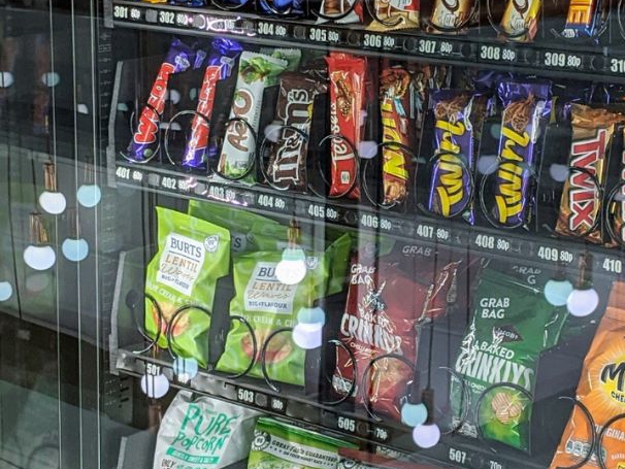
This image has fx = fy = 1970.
The distance from the green crisp packet near [502, 360] to the point at [323, 371] is 0.26 m.
The estimated depth of the green crisp packet near [502, 360] from the camera is 2.00 m.
The camera's distance to the point at [267, 5] comes out to 2.07 m.
